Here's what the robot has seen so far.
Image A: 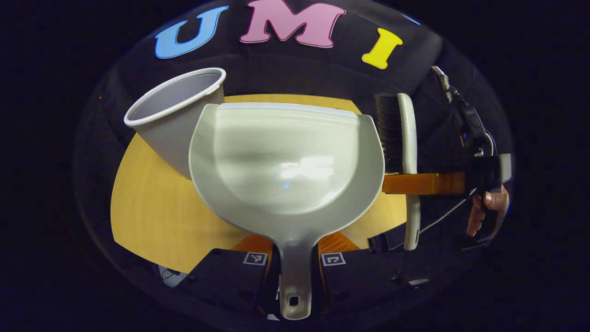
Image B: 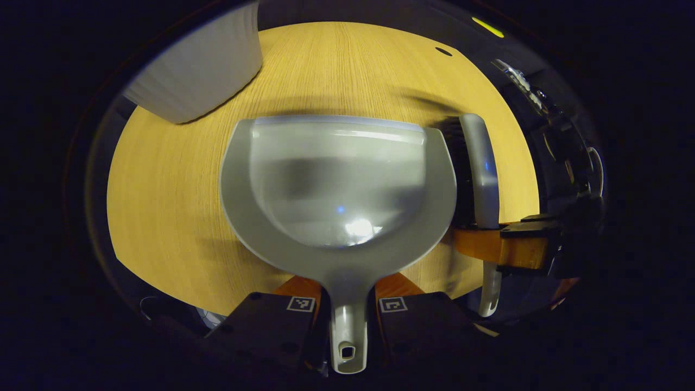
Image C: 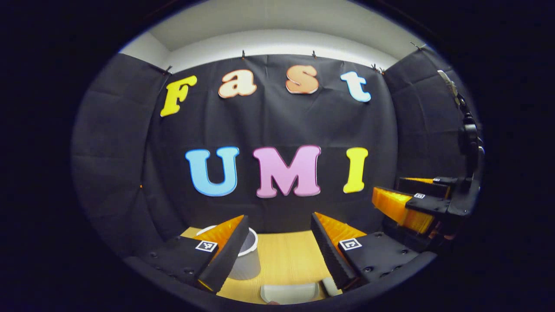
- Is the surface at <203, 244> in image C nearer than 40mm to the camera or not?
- no
